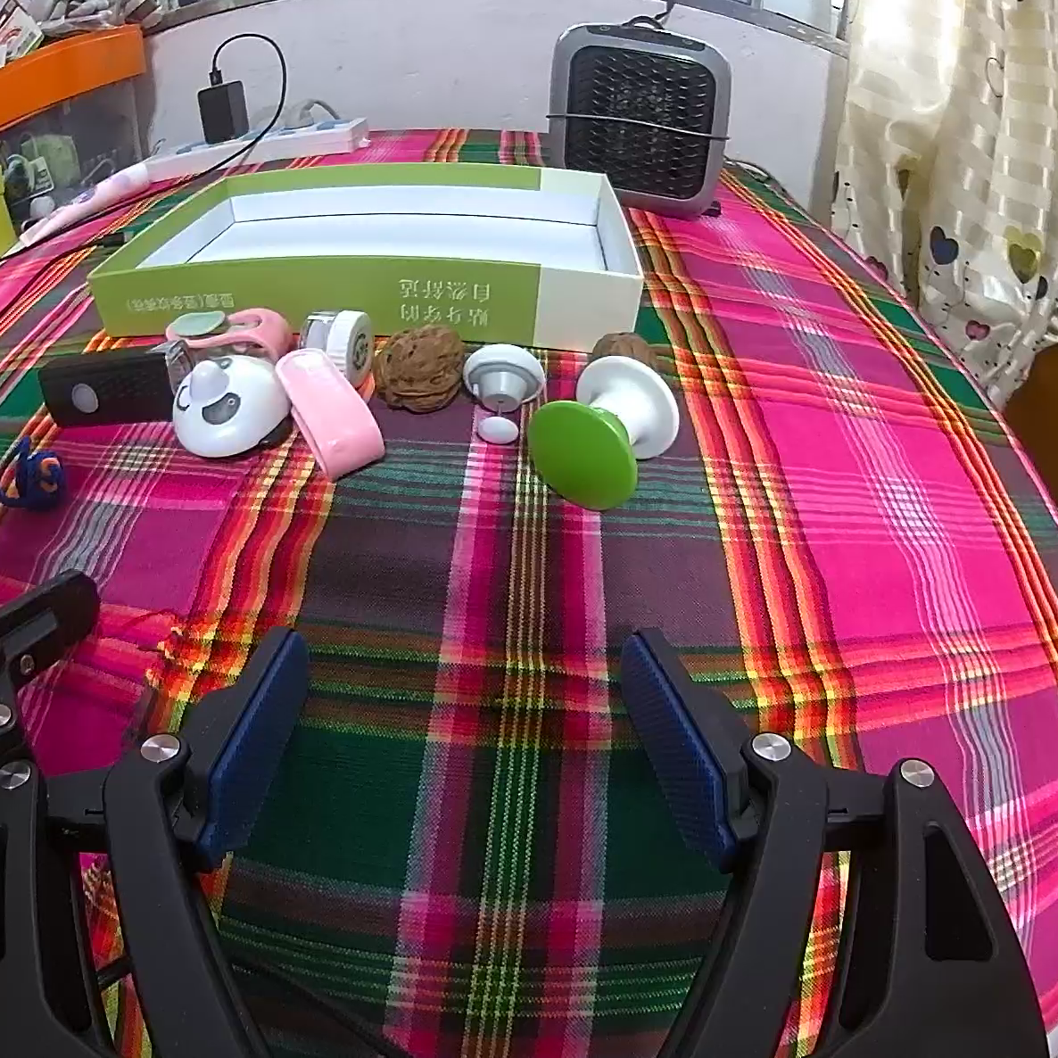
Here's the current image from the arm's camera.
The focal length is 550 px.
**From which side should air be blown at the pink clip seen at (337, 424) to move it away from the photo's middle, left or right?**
right

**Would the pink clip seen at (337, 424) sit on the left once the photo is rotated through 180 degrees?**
no

